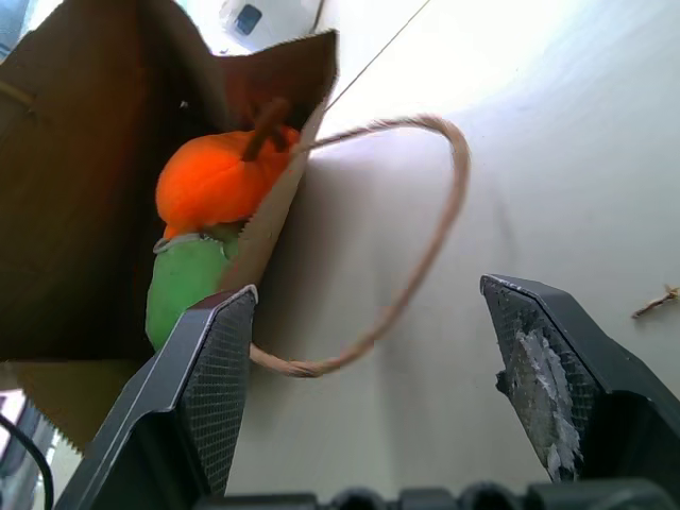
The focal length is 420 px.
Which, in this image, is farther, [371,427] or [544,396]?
[371,427]

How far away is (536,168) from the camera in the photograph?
0.473 feet

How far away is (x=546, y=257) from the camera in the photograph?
130 millimetres

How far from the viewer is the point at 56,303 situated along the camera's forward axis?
0.817 ft

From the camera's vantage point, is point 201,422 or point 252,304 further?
point 252,304

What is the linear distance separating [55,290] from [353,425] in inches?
7.68

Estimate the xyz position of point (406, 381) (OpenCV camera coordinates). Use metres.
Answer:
(0.026, 0.045, 0.150)

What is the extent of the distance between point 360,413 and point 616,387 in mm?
115

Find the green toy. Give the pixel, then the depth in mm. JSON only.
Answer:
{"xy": [186, 278], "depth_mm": 225}

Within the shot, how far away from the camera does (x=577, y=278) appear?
12.1 centimetres

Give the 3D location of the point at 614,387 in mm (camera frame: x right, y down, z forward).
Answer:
(40, 19, 60)

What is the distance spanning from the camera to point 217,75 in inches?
7.74

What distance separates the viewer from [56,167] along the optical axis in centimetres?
20.8

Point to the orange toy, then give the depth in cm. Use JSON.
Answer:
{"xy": [218, 181], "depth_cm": 20.3}

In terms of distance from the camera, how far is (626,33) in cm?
13.8

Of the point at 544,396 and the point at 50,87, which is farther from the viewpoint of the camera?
the point at 50,87

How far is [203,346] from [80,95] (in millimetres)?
184

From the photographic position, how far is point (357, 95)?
0.275 meters

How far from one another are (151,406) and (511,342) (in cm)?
7.1
